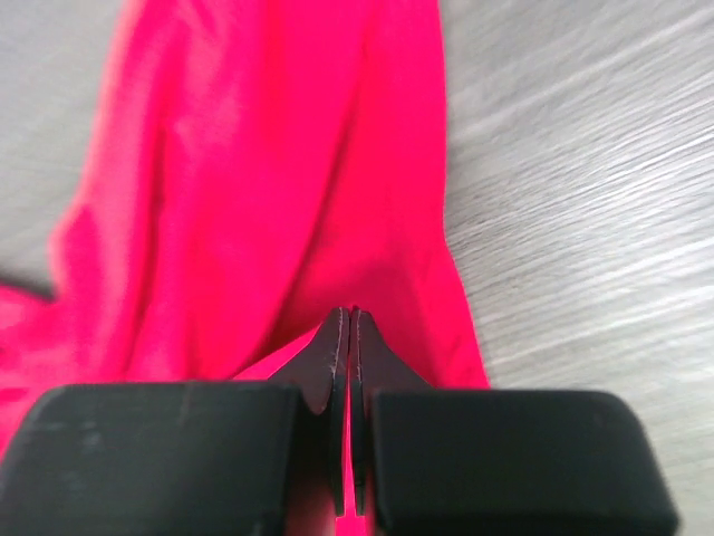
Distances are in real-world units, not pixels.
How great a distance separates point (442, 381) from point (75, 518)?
0.166 meters

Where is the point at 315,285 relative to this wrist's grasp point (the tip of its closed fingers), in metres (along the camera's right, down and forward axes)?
(-0.016, -0.010, 0.040)

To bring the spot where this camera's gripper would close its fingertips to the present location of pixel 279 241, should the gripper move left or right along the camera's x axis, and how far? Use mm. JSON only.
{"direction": "left", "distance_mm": 30}

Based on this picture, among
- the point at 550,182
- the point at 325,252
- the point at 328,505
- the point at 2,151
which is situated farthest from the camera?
the point at 2,151

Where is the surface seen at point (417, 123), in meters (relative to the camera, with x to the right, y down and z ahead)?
(0.023, -0.055, 0.167)

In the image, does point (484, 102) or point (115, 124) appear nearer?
point (484, 102)

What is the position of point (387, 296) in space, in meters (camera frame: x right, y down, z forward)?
(0.012, 0.012, 0.184)

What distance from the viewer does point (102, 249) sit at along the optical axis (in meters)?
0.205

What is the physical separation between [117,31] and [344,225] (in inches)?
5.44

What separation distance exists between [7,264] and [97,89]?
0.117 meters

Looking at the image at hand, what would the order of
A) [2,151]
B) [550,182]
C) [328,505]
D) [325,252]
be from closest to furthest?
[328,505]
[550,182]
[325,252]
[2,151]

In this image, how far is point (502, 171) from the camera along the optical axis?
0.548 feet

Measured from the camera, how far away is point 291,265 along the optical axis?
184 mm

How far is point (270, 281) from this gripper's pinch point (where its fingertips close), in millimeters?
52

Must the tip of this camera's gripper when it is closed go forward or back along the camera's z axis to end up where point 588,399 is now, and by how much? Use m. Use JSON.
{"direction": "back", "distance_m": 0.115}

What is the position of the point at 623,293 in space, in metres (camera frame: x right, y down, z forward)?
(0.100, 0.010, 0.164)

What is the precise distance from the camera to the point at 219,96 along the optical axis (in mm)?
174

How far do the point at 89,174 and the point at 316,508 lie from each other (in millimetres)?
217

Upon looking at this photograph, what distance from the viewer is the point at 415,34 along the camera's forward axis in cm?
16.0

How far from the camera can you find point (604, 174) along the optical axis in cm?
15.8

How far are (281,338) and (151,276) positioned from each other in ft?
0.225

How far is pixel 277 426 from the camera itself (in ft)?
0.114

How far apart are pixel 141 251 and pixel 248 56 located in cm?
9.9

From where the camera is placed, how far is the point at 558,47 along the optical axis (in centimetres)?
15.4

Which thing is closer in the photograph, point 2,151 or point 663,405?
point 663,405

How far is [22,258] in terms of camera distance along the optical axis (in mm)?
240

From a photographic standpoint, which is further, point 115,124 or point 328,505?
point 115,124
